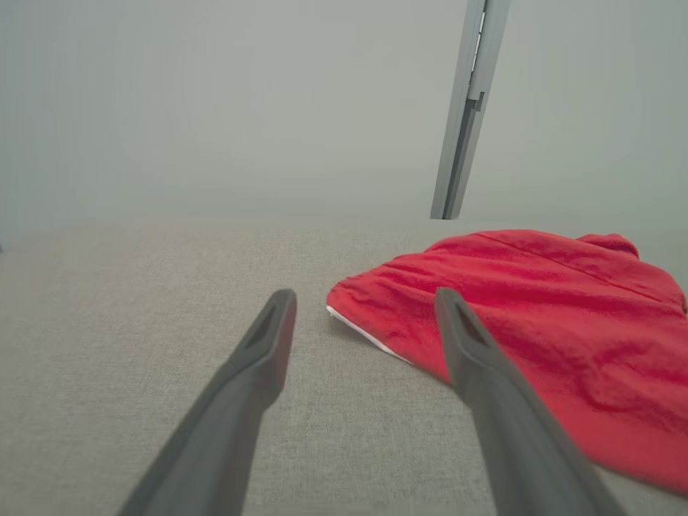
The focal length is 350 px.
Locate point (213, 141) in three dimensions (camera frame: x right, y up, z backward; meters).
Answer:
(-0.239, 0.215, -0.677)

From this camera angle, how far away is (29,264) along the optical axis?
1.118 feet

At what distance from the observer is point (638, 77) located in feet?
2.068

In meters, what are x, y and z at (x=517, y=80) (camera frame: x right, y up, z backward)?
(0.324, 0.332, -0.640)

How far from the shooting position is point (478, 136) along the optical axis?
2.263 ft

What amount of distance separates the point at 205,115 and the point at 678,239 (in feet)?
2.537

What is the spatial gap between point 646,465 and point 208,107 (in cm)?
73.1

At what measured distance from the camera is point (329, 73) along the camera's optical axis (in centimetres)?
62.6

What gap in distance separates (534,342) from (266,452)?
0.541ft

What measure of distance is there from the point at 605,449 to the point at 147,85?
0.769 m

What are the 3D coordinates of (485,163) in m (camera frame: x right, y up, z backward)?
(0.294, 0.195, -0.717)

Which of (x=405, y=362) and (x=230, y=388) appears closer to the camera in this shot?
(x=230, y=388)

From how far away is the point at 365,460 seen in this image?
174mm

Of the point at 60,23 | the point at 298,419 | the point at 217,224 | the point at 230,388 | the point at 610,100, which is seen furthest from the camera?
the point at 610,100

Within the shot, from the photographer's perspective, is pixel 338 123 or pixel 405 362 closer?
pixel 405 362

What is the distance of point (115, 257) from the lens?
1.152 feet

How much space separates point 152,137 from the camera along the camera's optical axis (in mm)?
670

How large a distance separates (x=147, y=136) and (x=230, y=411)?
732mm

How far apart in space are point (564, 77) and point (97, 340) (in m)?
0.805

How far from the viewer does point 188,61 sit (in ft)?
2.004

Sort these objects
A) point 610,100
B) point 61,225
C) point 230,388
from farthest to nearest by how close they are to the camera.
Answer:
point 61,225 > point 610,100 > point 230,388

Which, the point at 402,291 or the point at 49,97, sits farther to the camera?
the point at 49,97

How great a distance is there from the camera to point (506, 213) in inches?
30.31
